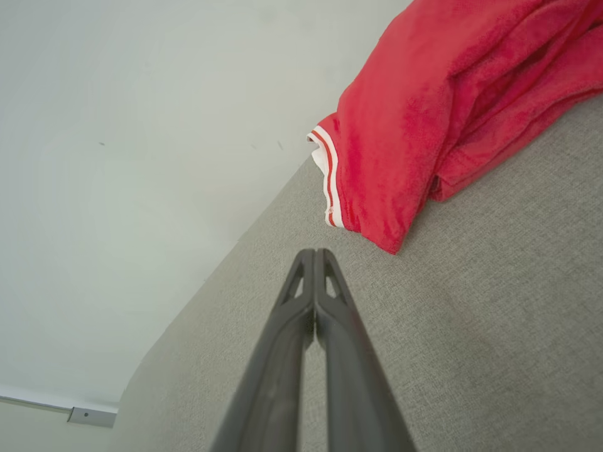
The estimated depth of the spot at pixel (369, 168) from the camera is 19 centimetres.
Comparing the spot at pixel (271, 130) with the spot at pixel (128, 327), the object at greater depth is the spot at pixel (128, 327).
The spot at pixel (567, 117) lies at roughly 15 centimetres from the camera.
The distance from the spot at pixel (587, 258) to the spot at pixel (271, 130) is 50 centimetres.
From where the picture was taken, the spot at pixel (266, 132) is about 55 centimetres away.
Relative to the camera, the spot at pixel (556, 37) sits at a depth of 14 centimetres.
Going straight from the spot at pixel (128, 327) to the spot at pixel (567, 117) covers 93 centimetres.
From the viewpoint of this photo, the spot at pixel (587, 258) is 12 centimetres away.
